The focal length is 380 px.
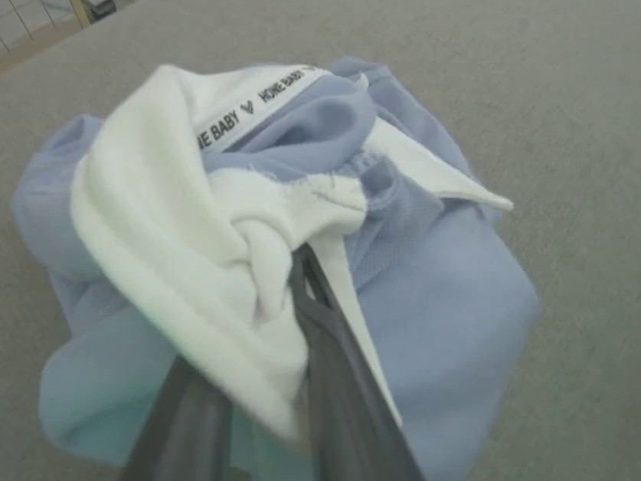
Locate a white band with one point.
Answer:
(257, 107)

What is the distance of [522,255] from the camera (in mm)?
236

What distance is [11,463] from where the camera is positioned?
0.136 metres

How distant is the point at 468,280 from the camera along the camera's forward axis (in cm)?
14.0

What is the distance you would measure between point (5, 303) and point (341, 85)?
0.615 feet

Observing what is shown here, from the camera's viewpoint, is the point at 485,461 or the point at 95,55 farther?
the point at 95,55

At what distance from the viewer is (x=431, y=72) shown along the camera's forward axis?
295 millimetres

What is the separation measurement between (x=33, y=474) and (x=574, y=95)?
1.375 ft

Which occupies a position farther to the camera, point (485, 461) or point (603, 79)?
point (603, 79)

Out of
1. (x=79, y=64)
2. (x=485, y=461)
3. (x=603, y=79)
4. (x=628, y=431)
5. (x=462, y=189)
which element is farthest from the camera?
(x=603, y=79)

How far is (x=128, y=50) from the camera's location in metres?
0.264

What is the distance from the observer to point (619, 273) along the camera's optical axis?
0.822ft

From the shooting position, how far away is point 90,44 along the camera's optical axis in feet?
0.869

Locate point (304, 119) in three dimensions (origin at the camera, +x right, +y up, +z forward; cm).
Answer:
(-0.6, 4.2, 13.0)

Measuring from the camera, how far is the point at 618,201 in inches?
10.75

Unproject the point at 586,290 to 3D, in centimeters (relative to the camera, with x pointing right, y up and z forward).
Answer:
(15.1, -2.9, 23.9)

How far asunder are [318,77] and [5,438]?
0.198m

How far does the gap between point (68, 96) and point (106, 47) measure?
0.061 metres
